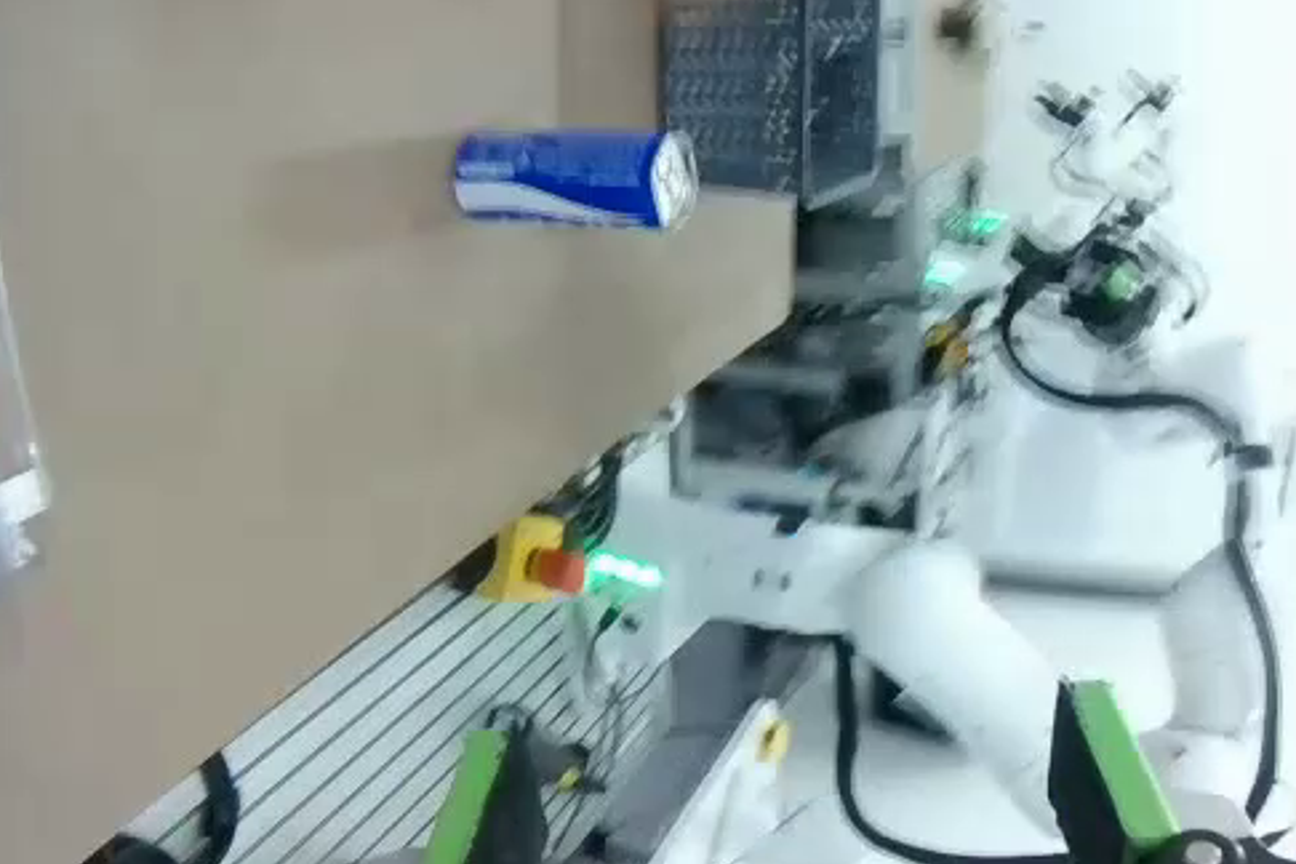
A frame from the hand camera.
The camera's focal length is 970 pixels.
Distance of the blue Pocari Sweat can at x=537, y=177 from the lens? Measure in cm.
49.6
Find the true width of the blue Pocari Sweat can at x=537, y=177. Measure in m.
0.050
